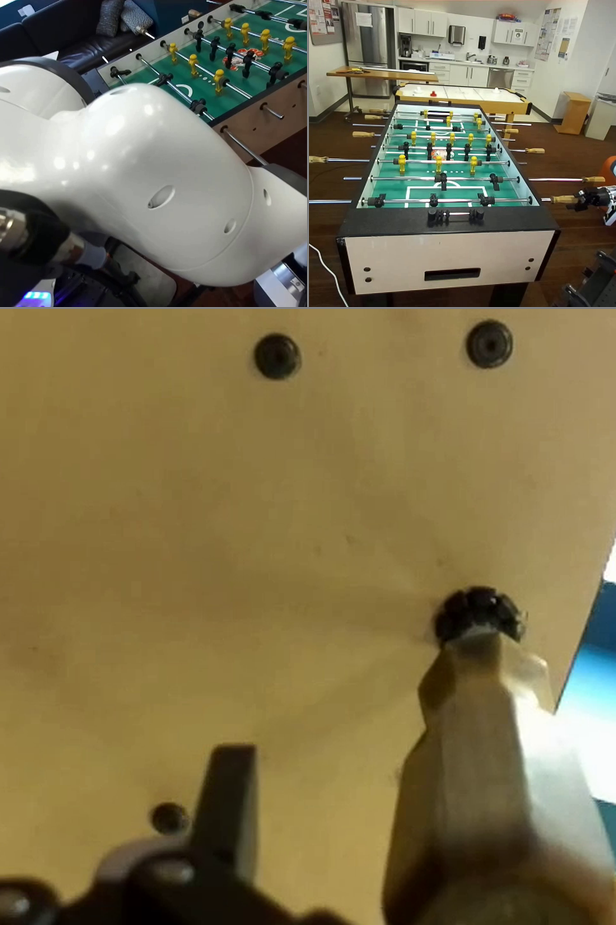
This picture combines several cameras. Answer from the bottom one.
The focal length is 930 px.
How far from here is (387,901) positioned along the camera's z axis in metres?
0.135

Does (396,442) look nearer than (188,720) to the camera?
Yes

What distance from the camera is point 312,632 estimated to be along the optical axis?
326 millimetres

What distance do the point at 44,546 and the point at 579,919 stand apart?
0.255 m

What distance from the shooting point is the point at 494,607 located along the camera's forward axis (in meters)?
0.309

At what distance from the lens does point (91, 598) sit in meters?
0.335

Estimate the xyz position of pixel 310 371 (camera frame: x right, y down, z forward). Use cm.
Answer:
(0.1, -7.9, 30.6)

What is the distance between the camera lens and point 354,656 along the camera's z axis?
32.5 centimetres

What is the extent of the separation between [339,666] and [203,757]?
0.206ft

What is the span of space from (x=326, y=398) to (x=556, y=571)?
0.094 meters

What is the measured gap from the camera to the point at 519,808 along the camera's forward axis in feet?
0.445

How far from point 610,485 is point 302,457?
0.100 metres

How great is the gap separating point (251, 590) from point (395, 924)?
203 mm

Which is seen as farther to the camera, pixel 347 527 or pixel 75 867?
pixel 75 867

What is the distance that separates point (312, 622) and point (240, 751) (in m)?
0.175

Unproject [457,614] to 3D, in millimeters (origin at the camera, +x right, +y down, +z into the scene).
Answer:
(50, -1, 311)

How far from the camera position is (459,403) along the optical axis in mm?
301

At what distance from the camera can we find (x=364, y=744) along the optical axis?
0.332 meters

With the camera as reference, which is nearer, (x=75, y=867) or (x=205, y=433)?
(x=205, y=433)

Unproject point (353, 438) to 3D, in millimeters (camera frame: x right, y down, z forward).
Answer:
(15, -58, 309)

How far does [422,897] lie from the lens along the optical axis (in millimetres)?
129
